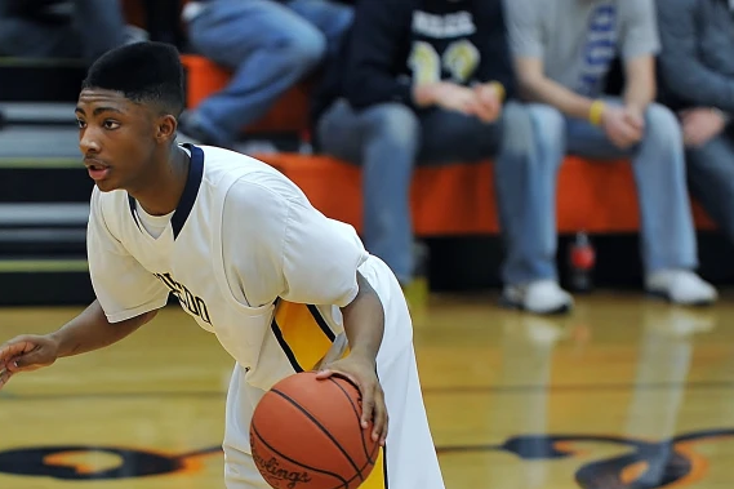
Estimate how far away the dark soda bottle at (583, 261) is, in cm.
1807.8
